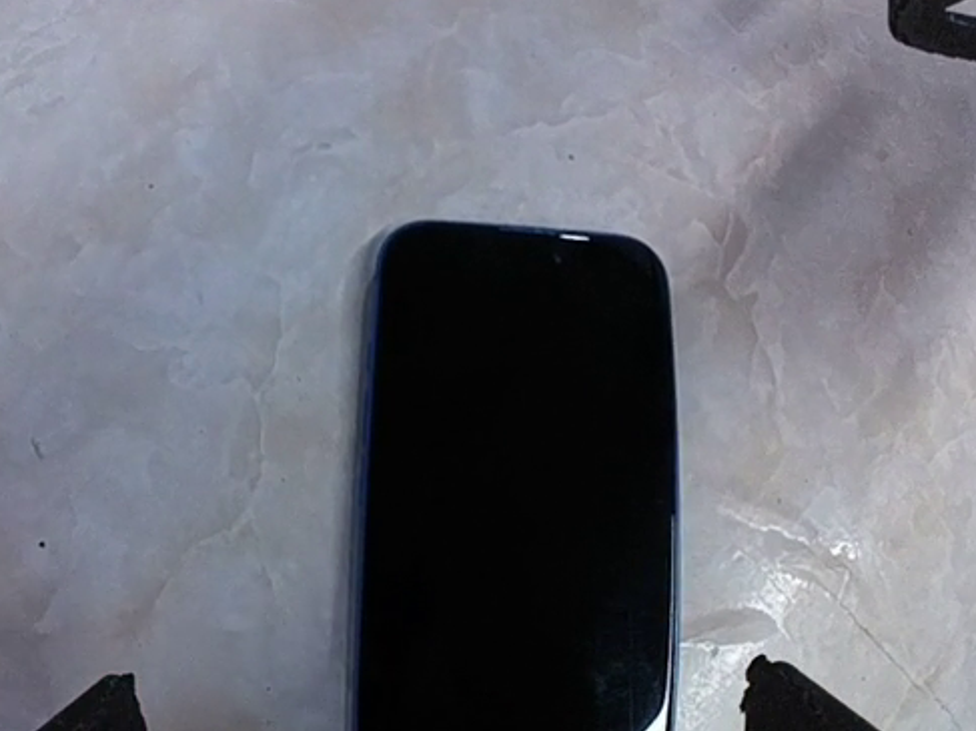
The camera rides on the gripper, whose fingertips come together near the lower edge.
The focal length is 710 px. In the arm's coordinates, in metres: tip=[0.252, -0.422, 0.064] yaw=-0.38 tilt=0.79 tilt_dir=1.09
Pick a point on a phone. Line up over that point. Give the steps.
Phone: at (518, 625)
Where the gripper would land: (424, 682)
Offset right in the image: about 0.020 m
Offset up in the image: about 0.012 m
Image right, in the arm's axes = (cos(yaw), sin(yaw)) = (cos(-0.38), sin(-0.38)) = (0.929, -0.371)
Image up, in the arm's axes = (-sin(yaw), cos(yaw)) = (0.371, 0.929)
Move = offset right * image right + offset up * image up = 0.020 * (0.929, -0.371) + 0.012 * (0.371, 0.929) = (0.023, 0.004) m
New position = tip + move = (0.252, -0.422) + (0.023, 0.004) = (0.275, -0.418) m
Distance to move = sqrt(0.023^2 + 0.004^2) = 0.023 m
Lined up before the move (within 0.02 m)? 0.023 >= 0.02, so no
